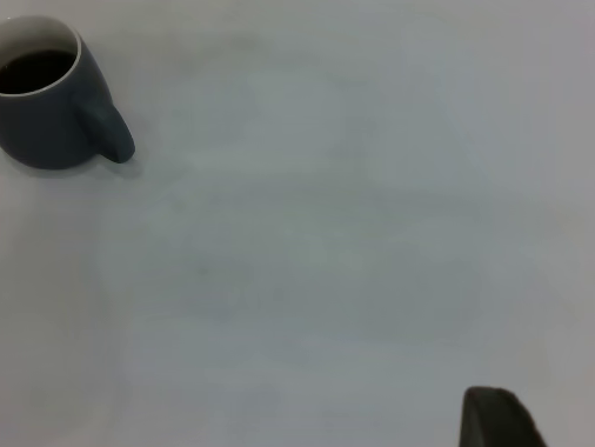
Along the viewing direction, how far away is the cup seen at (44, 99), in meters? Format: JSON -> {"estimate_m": 0.503}
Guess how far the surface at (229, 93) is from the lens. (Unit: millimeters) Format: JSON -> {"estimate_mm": 607}
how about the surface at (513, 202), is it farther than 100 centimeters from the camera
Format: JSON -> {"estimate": false}
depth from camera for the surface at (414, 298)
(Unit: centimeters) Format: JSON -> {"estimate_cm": 51.8}
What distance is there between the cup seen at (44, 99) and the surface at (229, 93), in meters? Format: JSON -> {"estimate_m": 0.161}
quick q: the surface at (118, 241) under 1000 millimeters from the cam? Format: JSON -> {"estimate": true}
